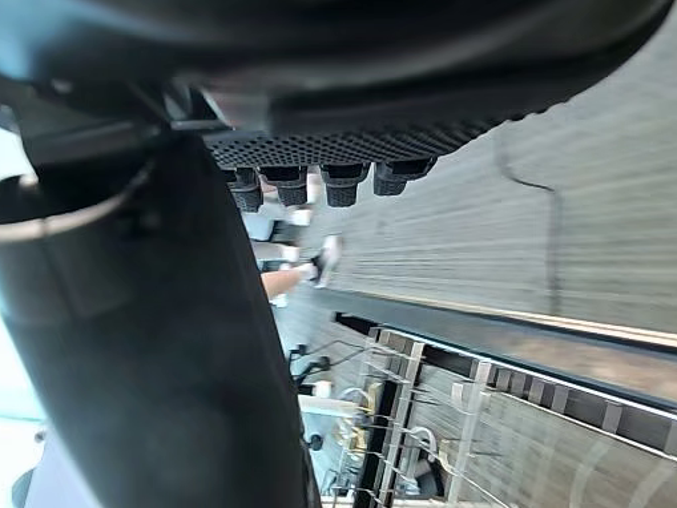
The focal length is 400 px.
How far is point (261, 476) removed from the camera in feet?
0.202

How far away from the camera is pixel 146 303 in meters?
0.051

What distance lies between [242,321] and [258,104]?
0.031 metres

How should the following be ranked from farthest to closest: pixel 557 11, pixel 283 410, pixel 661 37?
pixel 661 37, pixel 283 410, pixel 557 11

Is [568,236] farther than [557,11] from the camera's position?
Yes

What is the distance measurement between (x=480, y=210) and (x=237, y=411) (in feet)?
3.958

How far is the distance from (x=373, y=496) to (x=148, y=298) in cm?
61.0

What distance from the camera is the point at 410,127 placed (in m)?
0.061

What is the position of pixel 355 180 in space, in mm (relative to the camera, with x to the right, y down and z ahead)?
(5, -23, 125)

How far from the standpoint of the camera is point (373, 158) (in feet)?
0.315

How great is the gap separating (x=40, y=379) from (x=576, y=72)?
2.99 inches

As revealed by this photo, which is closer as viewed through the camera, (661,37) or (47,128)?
(47,128)

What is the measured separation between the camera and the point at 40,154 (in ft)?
0.160

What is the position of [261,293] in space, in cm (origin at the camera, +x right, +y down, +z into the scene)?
(-1.3, 0.7, 6.6)

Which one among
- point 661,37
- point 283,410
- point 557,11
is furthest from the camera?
point 661,37

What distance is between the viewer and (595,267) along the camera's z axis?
830mm

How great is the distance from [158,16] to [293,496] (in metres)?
0.071

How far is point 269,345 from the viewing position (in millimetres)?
66

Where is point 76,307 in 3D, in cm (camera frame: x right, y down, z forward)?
(-3.2, 0.7, 4.7)

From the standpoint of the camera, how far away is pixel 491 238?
111.5cm

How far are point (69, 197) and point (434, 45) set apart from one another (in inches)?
1.79

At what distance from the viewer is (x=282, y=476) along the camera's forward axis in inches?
2.53

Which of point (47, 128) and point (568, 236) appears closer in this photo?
point (47, 128)
